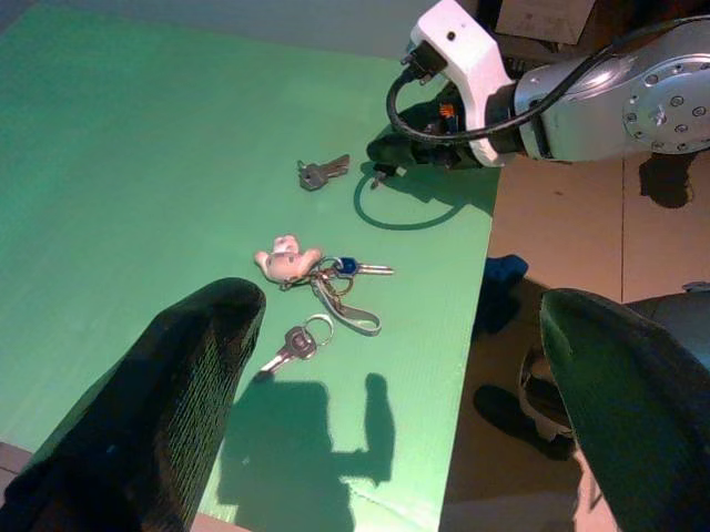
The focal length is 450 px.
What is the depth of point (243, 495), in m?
0.275
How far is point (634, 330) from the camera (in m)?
0.075
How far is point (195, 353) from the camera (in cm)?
7.1
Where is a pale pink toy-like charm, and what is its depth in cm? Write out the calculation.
Position in the image: (284, 265)
Endpoints: (267, 277), (299, 246)
Apparent size = √((299 - 267)² + (277 - 246)²) = 45 px
Actual size ≈ 3.4 cm
Distance = focal length · actual size / apparent size = 450 · 3.4 / 45 = 34.0 cm
